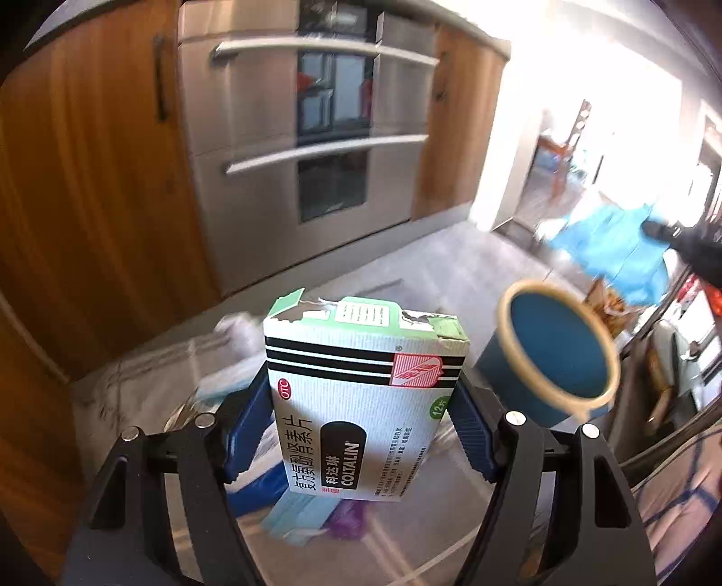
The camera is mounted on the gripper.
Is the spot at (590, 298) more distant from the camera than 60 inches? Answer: no
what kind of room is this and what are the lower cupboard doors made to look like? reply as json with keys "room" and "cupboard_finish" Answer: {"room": "kitchen", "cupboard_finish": "wood"}
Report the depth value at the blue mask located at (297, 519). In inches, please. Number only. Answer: 7.3
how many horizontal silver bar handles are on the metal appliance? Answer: two
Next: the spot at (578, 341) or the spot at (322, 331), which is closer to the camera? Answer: spot at (322, 331)
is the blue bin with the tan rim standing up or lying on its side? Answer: tipped on its side
